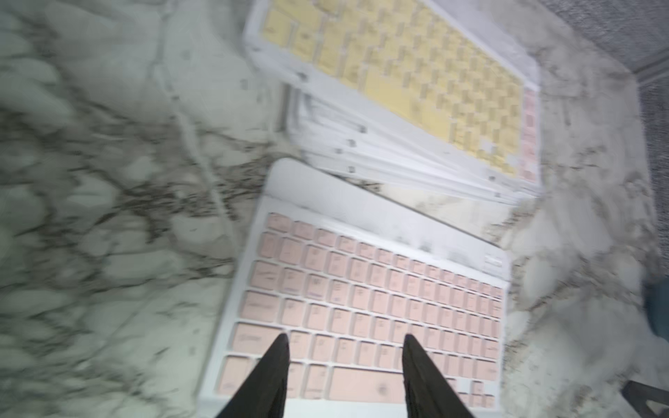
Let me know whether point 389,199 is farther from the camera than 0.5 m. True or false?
false
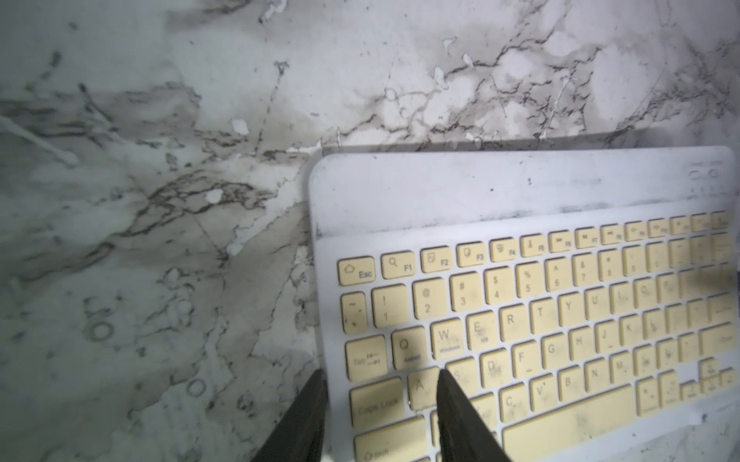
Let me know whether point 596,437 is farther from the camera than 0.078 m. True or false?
true
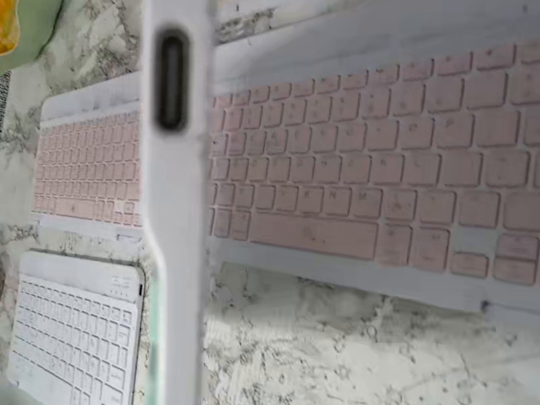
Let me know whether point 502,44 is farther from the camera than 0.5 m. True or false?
false
